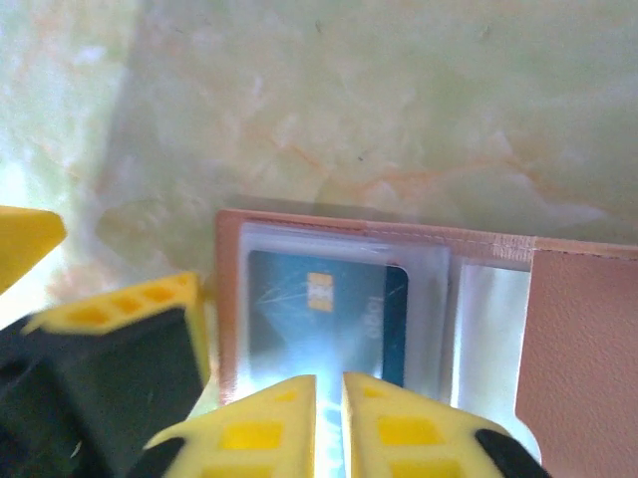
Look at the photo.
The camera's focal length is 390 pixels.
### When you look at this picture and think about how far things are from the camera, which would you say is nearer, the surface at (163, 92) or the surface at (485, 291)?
surface at (485, 291)

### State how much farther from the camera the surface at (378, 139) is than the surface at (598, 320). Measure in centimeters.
2.7

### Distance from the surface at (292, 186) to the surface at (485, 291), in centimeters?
6.8

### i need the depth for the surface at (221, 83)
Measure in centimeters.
14.2

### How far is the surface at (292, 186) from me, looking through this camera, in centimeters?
12.9

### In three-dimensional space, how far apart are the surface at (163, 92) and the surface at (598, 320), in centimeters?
16.6

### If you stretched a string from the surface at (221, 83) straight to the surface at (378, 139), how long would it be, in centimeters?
6.7

